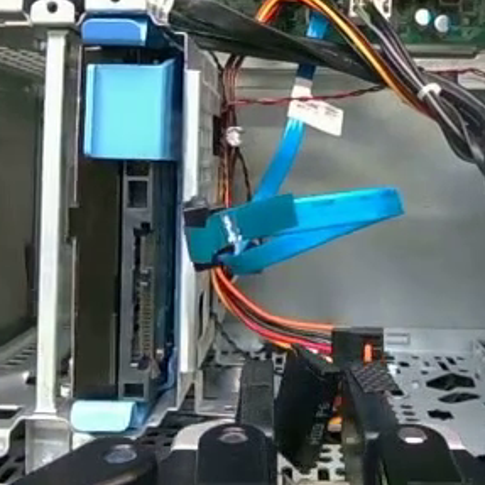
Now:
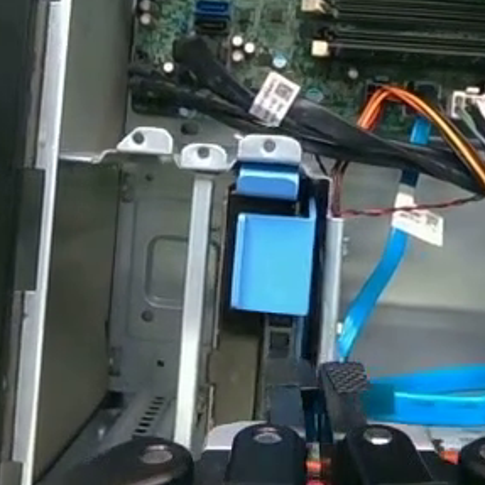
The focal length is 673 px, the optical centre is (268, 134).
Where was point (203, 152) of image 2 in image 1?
[52, 7]
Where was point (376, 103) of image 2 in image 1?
[272, 3]
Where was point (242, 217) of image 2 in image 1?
[91, 67]
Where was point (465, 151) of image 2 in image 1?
[357, 40]
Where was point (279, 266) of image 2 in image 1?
[131, 113]
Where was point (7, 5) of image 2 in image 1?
out of view
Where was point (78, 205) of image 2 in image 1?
out of view
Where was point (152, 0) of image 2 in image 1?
out of view
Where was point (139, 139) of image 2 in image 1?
out of view
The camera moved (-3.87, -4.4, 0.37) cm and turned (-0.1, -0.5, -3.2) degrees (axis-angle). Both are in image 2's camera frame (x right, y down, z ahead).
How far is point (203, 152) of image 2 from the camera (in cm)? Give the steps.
In image 1: (52, 7)
Lens distortion: small
Corrected for the turn = (52, 7) rotated by (0.1, 0.5, 3.2) degrees = (66, -6)
Shift in y = -6 − 152 = -158 px
Pixels from centre = -6 − 134 = -140 px
Depth = (focal length × move down − pixels from centre × move ahead) / shift = (673 × (-4.4) − (-140) × 0.37) / (-158) = (-2961.2 − (-51.8)) / (-158) = -2909.4 / (-158) = 18.4 cm
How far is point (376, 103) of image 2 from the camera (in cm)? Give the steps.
In image 1: (272, 3)
Lens distortion: small
Corrected for the turn = (272, 3) rotated by (0.1, 0.5, 3.2) degrees = (285, 2)
Shift in y = 2 − 103 = -101 px
Pixels from centre = 2 − 134 = -132 px
Depth = (focal length × move down − pixels from centre × move ahead) / shift = (673 × (-4.4) − (-132) × 0.37) / (-101) = (-2961.2 − (-48.84)) / (-101) = -2912.36 / (-101) = 28.8 cm
